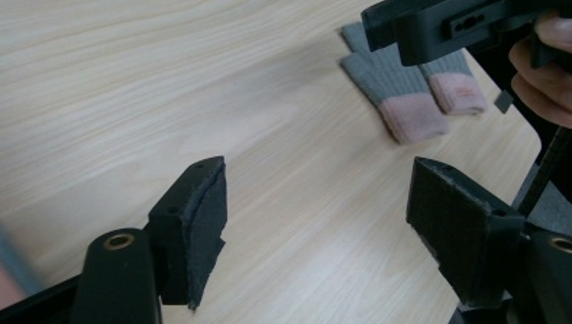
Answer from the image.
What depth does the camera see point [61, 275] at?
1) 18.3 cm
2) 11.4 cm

1

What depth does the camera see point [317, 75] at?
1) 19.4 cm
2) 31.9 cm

2

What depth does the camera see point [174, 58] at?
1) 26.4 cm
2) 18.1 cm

1

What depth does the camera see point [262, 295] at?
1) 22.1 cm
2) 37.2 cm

1

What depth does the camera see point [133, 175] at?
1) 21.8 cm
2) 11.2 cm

1

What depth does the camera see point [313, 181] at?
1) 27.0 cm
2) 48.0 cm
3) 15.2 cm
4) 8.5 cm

1

